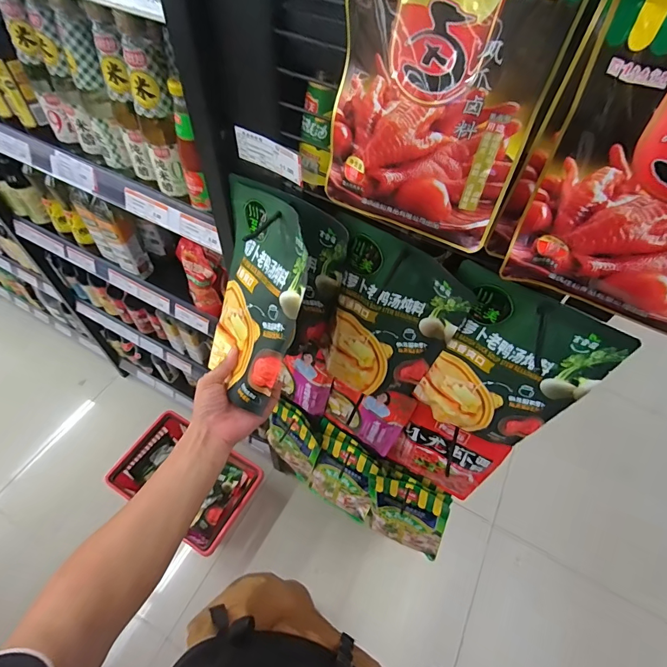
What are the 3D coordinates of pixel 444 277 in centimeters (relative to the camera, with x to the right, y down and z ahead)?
(12.2, -6.2, 43.2)

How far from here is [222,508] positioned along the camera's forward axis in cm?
124.4

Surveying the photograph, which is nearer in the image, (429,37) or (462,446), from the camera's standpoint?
(429,37)

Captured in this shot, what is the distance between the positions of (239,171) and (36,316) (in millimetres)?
1600

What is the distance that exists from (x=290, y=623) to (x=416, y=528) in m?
0.38

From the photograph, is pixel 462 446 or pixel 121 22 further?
pixel 462 446

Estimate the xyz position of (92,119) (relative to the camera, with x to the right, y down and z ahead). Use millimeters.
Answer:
(-361, -320, 587)

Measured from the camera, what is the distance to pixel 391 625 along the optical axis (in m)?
1.20

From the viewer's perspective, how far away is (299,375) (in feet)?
2.54

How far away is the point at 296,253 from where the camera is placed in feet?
1.43

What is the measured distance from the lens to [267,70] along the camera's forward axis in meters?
0.37

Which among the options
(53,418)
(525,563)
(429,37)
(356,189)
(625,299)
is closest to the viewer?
(429,37)

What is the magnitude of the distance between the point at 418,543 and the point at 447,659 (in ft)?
1.75

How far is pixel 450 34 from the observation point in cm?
24.3

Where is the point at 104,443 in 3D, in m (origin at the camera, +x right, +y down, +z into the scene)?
(-0.950, 0.456, 1.624)

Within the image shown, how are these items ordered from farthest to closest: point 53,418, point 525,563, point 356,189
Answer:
1. point 53,418
2. point 525,563
3. point 356,189

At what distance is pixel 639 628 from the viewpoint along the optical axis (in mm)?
1392

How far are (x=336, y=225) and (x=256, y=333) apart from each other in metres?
0.17

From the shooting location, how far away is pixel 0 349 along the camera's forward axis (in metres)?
1.62

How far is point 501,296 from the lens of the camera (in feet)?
1.38

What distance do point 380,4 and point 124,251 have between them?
2.527 ft

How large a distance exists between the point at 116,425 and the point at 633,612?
209.8 centimetres

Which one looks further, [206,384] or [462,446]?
[462,446]
